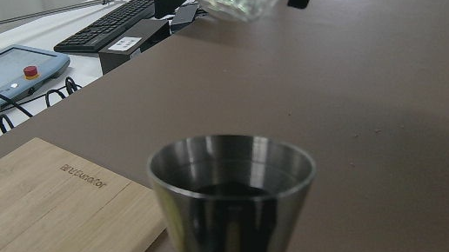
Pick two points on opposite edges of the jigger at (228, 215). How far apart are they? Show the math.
Real size ≈ 3.8 cm
Edges: (163, 215), (299, 215)
Apparent size = 299 - 163 = 136 px
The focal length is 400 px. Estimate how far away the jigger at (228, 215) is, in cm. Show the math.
Distance from the camera = focal length * real size / apparent size = 400 * 3.8 / 136 = 11.2 cm
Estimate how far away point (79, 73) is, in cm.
97.9
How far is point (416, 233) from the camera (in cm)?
38.3
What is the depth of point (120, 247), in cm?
37.4
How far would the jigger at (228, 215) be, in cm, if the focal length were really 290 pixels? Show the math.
Distance from the camera = focal length * real size / apparent size = 290 * 3.8 / 136 = 8.1 cm
